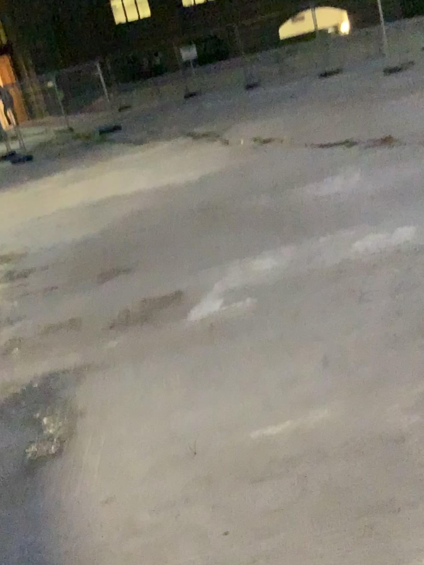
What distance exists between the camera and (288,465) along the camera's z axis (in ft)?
8.14

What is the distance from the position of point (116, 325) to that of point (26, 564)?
223 cm

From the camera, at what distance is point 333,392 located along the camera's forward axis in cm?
290

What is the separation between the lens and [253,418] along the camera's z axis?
287 centimetres

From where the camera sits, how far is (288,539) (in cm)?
212

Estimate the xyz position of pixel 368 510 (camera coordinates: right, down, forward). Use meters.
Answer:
(0.50, 0.73, 2.16)

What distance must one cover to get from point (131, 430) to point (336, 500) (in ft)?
3.57

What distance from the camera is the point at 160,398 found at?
3246 millimetres

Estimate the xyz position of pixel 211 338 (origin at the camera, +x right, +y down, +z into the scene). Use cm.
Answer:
(0, 32, 385)

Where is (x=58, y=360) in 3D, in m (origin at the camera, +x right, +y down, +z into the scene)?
(-0.91, 0.47, 4.04)

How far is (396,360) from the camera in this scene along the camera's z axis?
119 inches

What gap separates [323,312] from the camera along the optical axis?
12.5 ft

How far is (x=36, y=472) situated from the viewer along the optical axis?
9.36ft

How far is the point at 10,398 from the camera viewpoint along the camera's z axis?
3657 millimetres
